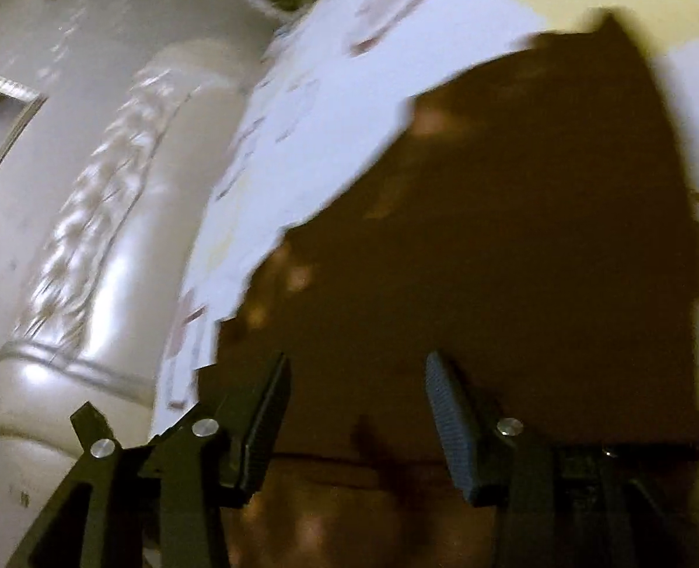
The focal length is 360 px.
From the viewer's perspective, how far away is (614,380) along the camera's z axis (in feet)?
0.28

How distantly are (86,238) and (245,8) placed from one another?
1.99m

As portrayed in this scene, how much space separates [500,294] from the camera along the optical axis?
13.2 cm

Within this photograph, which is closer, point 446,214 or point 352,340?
point 446,214

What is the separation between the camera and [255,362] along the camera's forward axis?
11.35 inches

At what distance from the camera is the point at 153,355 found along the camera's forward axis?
35.38 inches

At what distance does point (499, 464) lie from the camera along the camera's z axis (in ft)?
0.23

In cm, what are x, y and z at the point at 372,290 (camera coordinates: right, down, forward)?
(1.3, 0.4, 20.1)

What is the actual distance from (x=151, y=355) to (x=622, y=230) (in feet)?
3.46

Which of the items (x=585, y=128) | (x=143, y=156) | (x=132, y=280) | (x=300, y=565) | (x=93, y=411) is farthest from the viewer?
(x=143, y=156)

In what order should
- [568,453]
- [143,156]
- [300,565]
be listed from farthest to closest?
[143,156]
[300,565]
[568,453]

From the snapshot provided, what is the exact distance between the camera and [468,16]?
218 millimetres

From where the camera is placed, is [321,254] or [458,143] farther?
[321,254]

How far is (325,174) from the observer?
0.34 meters

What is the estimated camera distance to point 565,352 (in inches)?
4.00

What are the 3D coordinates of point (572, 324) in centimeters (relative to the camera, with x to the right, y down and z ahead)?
(7.4, 1.4, 10.3)

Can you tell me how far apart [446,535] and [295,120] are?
0.58 metres

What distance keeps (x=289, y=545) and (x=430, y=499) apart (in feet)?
0.41

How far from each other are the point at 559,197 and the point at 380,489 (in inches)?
5.79

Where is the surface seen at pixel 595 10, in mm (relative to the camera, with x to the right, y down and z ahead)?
(133, -147, 116)

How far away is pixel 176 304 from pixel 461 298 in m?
0.99

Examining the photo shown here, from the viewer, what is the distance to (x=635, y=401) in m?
0.08

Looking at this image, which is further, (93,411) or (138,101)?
(138,101)
